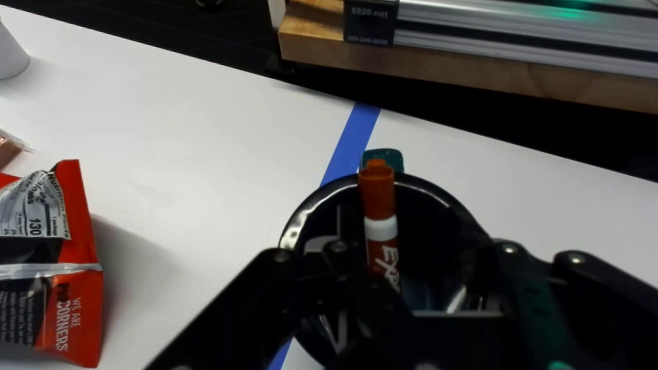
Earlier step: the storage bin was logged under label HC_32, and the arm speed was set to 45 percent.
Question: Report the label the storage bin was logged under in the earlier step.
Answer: The storage bin was logged under label HC_32.

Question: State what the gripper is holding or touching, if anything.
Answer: The gripper's dark fingers are around an upright Expo marker, but it isn't clear whether they are touching it.

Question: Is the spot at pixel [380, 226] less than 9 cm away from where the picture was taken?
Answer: no

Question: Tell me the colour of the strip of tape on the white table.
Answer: The strip of tape is blue.

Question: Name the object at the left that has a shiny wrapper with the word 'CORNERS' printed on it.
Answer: It is a snack bag.

